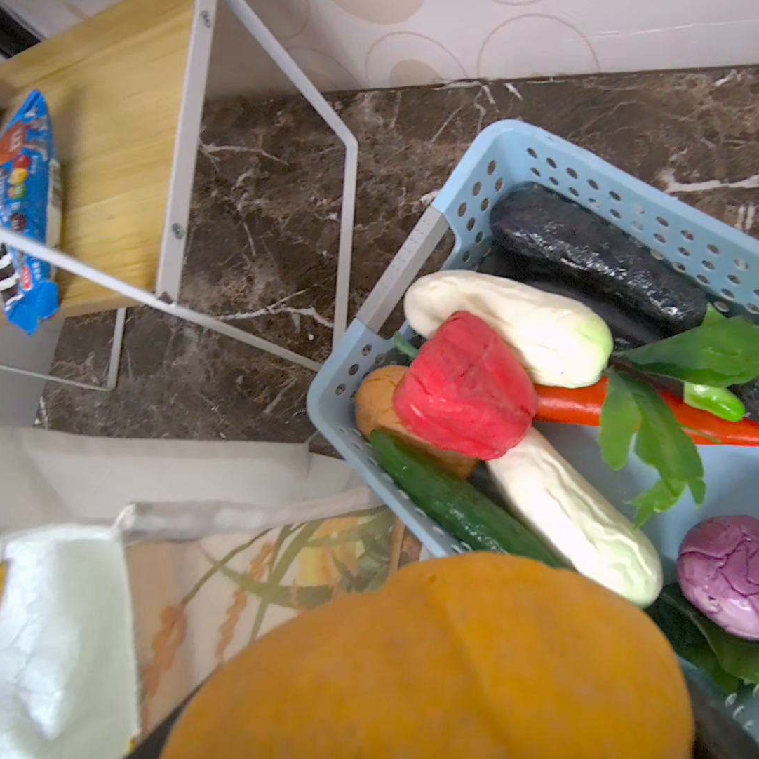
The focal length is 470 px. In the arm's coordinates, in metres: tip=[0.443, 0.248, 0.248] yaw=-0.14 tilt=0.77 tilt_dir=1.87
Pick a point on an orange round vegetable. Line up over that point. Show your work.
Orange round vegetable: pixel (458, 752)
Going straight down, the gripper lands at: (441, 686)
Offset right in the image ≈ 0.017 m
Offset up in the image ≈ 0.004 m
Image right, in the arm's axes = (cos(yaw), sin(yaw)) = (cos(-0.14), sin(-0.14)) = (0.990, -0.140)
Image up, in the arm's axes = (-sin(yaw), cos(yaw)) = (0.140, 0.990)
Move = offset right × image right + offset up × image up = 0.017 × (0.990, -0.140) + 0.004 × (0.140, 0.990) = (0.017, 0.002) m
Target = tip + move = (0.443, 0.248) + (0.017, 0.002) = (0.460, 0.250) m
Distance to move = √(0.017² + 0.002²) = 0.017 m
Lined up to begin with (within 0.02 m)? 0.017 < 0.02, so yes
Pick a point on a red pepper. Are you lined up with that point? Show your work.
Red pepper: pixel (463, 401)
Going straight down, the gripper lands at: (441, 686)
Offset right in the image ≈ -0.037 m (measured in the arm's xy plane; from this camera angle, the point appears right of the landing spot)
Offset up in the image ≈ 0.087 m
Image right, in the arm's axes = (cos(yaw), sin(yaw)) = (cos(-0.14), sin(-0.14)) = (0.990, -0.140)
Image up, in the arm's axes = (-sin(yaw), cos(yaw)) = (0.140, 0.990)
Move = offset right × image right + offset up × image up = -0.037 × (0.990, -0.140) + 0.087 × (0.140, 0.990) = (-0.024, 0.091) m
Target = tip + move = (0.443, 0.248) + (-0.024, 0.091) = (0.419, 0.339) m
Distance to move = √((-0.024)² + 0.091²) = 0.094 m
Lined up (within 0.02 m)? 0.094 ≥ 0.02, so no
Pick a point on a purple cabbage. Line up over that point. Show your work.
Purple cabbage: pixel (743, 574)
Going straight down, the gripper lands at: (441, 686)
Offset right in the image ≈ 0.084 m
Offset up in the image ≈ 0.008 m
Image right, in the arm's axes = (cos(yaw), sin(yaw)) = (cos(-0.14), sin(-0.14)) = (0.990, -0.140)
Image up, in the arm's axes = (-sin(yaw), cos(yaw)) = (0.140, 0.990)
Move = offset right × image right + offset up × image up = 0.084 × (0.990, -0.140) + 0.008 × (0.140, 0.990) = (0.084, -0.004) m
Target = tip + move = (0.443, 0.248) + (0.084, -0.004) = (0.527, 0.244) m
Distance to move = √(0.084² + (-0.004)²) = 0.084 m
Lined up to begin with (within 0.02 m)? 0.084 ≥ 0.02, so no
